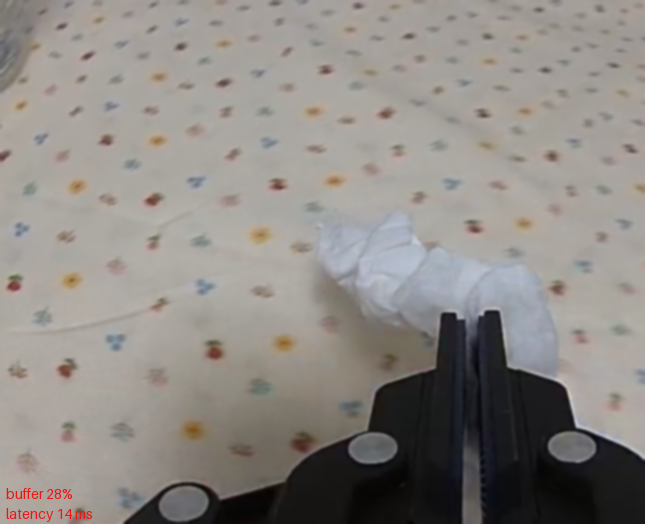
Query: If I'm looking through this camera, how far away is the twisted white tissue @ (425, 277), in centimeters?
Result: 14.4 cm.
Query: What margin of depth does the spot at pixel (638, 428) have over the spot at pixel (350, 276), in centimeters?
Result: 3.9 cm.
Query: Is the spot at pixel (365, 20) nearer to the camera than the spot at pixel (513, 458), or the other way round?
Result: The spot at pixel (513, 458).
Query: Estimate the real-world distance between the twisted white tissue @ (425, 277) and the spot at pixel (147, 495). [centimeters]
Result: 11.8 cm.
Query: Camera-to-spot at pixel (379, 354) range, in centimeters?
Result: 22.0 cm.
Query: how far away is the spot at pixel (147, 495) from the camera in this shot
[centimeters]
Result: 18.2 cm.
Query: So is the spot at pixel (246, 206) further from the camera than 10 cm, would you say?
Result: Yes.
